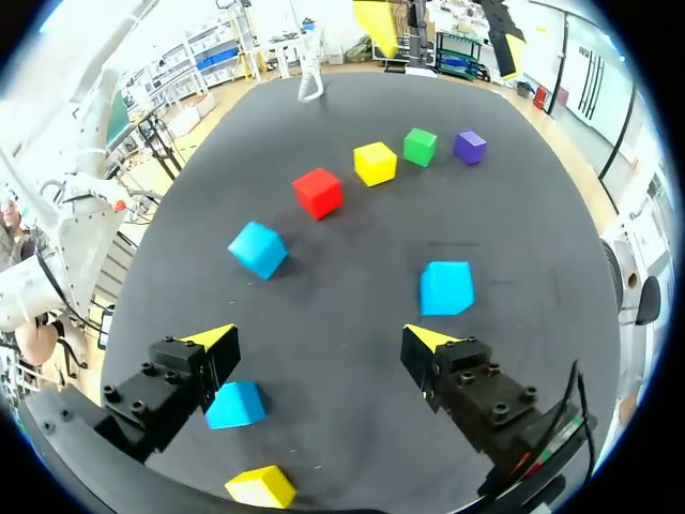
### If I drew a straight line from the blue cube at (258,246) to the green cube at (420,141), how long would it be, in cm?
Roughly 19.5 cm.

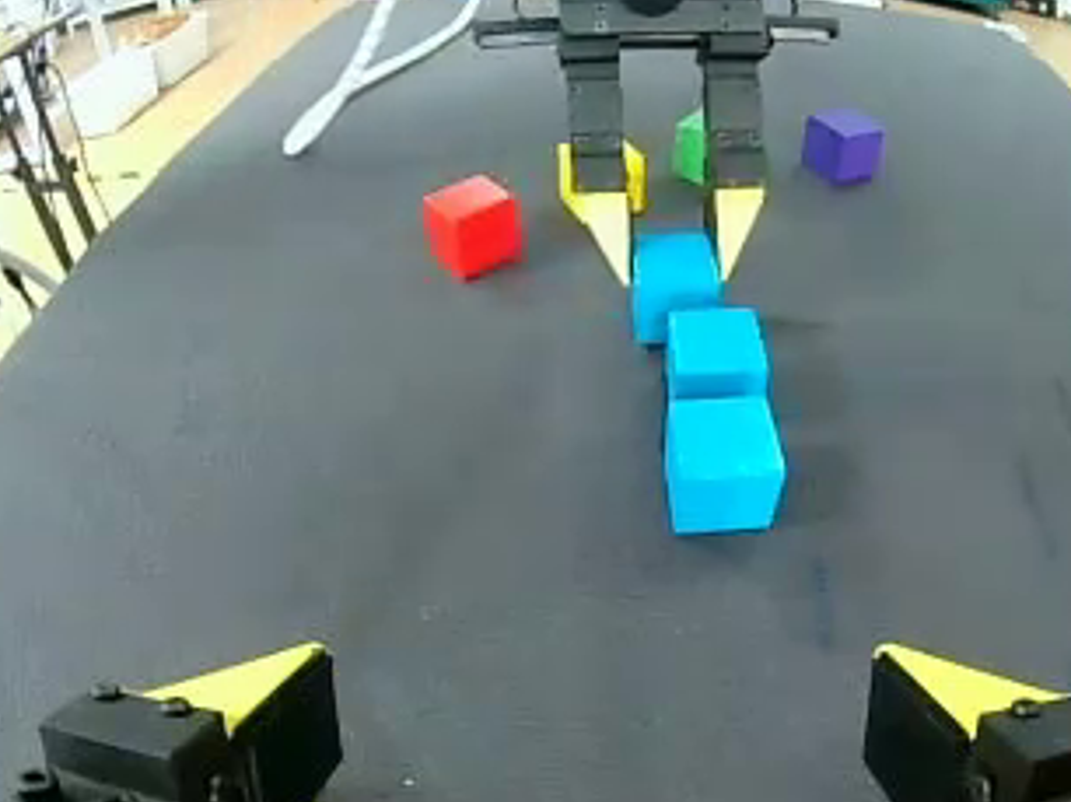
### If I drew a straight line from the red cube at (470,215) to the small purple cube at (841,145), how long would it be, in cm?
Roughly 19.4 cm.

